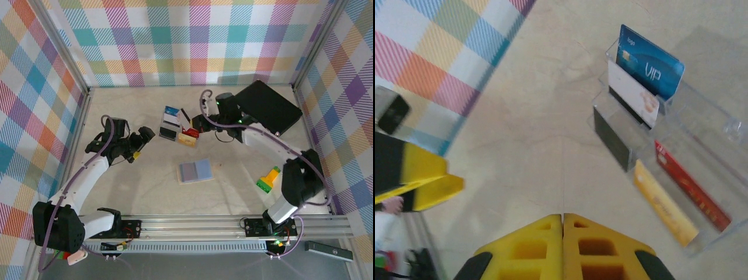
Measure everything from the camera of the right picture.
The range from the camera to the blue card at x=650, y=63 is 0.215 metres.
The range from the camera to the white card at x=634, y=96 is 0.236 metres.
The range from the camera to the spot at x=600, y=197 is 0.305 metres.
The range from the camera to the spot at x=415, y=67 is 0.562 metres.
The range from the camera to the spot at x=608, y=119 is 0.324 metres.
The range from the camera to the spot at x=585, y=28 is 0.444 metres.
